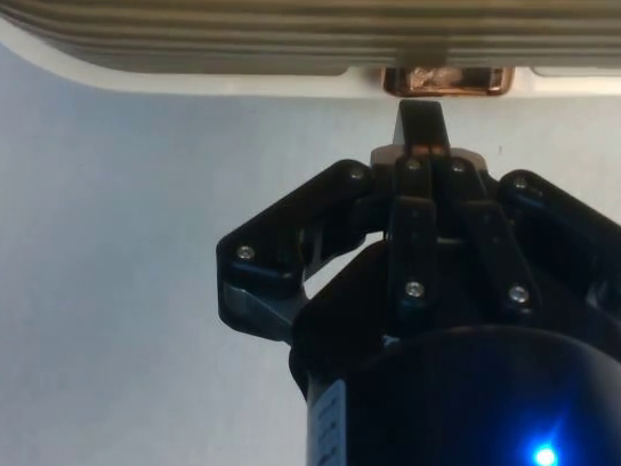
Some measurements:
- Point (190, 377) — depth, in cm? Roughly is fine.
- Around 48 centimeters
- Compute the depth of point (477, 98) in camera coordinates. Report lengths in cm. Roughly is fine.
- Around 40 centimeters
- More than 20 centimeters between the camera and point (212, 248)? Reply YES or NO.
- YES
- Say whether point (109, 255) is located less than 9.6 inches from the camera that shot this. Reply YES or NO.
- NO
